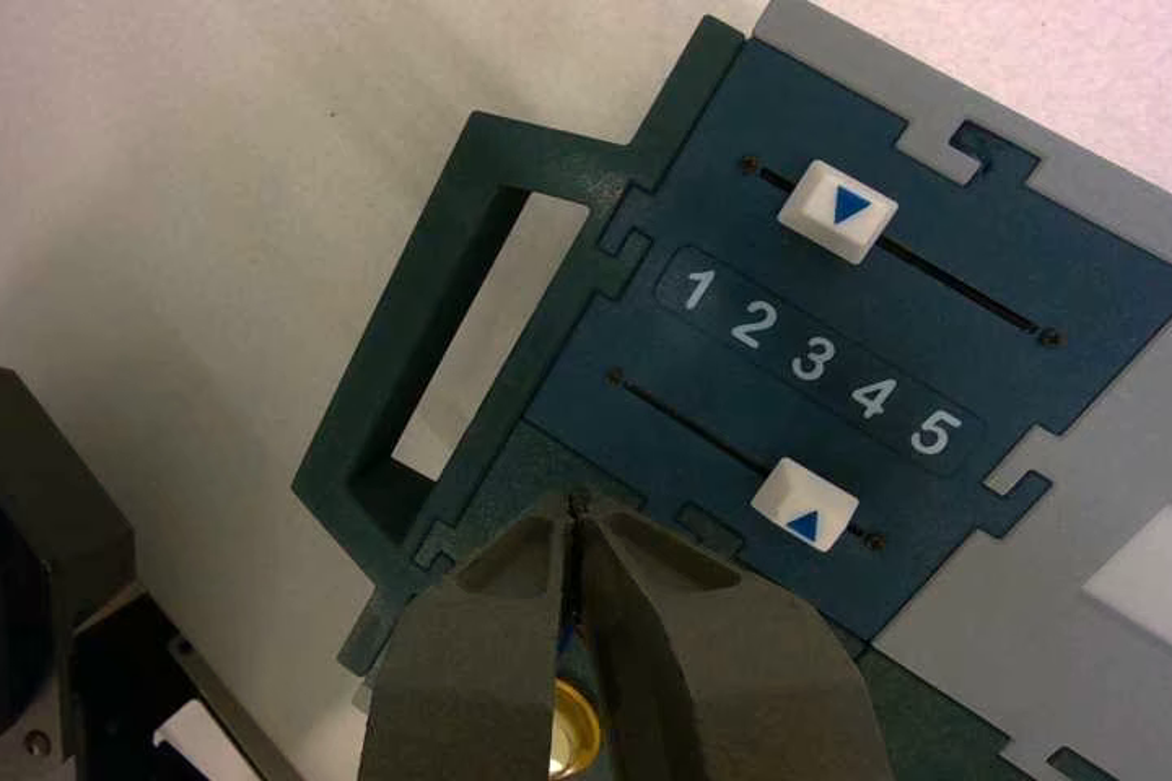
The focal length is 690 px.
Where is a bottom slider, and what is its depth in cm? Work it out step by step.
Location: (803, 503)
Edges: (788, 531), (822, 477)
Span in pixels = sqrt((822 - 788)**2 + (531 - 477)**2) = 64 px
Physical span ~ 1.4 cm
Distance = focal length * physical span / span in pixels = 690 * 1.4 / 64 = 15.1 cm
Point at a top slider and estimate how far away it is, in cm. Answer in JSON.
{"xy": [842, 210], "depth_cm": 13.2}
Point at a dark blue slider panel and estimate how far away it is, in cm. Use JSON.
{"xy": [969, 244], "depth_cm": 14.0}
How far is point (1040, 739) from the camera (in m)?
0.157
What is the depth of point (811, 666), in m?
0.072
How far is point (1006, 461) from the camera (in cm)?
14.7
